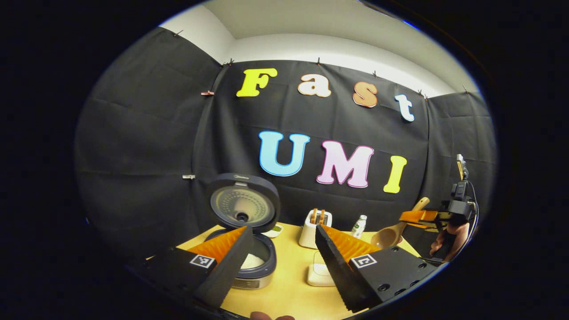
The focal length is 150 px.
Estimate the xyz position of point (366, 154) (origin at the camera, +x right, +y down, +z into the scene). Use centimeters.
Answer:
(54.3, -5.0, 81.9)

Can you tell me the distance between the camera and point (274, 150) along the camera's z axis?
94.7 cm

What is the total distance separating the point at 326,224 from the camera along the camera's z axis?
60.1 centimetres

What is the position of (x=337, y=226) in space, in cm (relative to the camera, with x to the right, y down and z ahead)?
(37.3, 51.0, 84.9)

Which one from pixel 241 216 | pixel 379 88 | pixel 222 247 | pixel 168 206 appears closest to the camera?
pixel 222 247

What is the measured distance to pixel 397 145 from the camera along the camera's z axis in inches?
28.93

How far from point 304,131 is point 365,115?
461 millimetres

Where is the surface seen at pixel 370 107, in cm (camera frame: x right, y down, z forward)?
(62.3, -43.8, 81.3)

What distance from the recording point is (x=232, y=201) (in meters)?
0.415

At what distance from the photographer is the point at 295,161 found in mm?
928

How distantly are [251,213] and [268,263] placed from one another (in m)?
0.199

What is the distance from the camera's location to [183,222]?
812mm

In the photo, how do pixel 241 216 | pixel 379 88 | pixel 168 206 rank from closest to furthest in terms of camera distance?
pixel 241 216, pixel 168 206, pixel 379 88

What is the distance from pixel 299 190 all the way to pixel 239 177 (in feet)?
2.035

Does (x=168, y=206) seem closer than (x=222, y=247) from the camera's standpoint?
No

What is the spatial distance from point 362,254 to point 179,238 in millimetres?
1256

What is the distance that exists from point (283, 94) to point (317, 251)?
1.145m

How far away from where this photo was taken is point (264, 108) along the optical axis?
0.950 meters

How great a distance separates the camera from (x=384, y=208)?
2.427 feet

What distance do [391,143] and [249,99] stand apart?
1.084 metres

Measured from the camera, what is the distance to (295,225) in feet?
3.012

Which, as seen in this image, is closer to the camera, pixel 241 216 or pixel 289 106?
pixel 241 216

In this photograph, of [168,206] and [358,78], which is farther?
[358,78]
